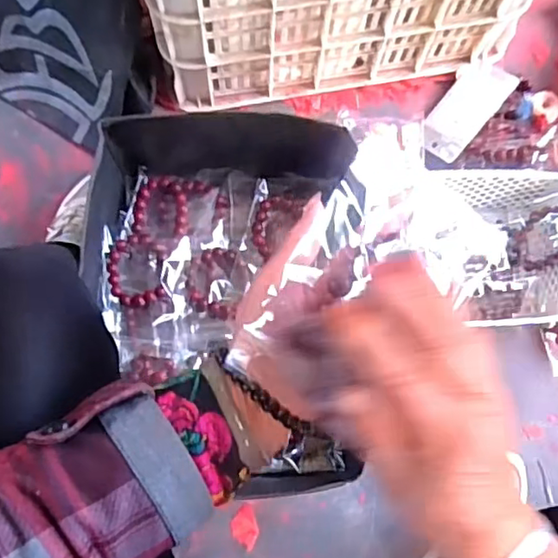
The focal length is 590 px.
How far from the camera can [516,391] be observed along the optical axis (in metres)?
0.810

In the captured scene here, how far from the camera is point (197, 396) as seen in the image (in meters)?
0.322

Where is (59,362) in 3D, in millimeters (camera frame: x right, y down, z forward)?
(-147, 60, 392)

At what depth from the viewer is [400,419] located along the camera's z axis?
0.258 meters

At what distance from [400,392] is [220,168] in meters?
0.572

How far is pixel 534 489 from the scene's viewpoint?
75.7cm

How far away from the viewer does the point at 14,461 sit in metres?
0.302

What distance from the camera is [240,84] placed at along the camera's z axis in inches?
33.89

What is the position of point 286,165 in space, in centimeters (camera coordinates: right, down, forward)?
(1.0, -12.9, 76.9)

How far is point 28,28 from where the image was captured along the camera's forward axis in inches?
31.88

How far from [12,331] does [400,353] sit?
0.826 feet

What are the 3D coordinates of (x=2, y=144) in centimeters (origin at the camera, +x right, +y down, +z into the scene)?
(-39.0, -17.7, 88.6)

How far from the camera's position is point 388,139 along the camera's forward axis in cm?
85.0

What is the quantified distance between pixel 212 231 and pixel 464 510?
1.842 ft

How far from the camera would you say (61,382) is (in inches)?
15.41
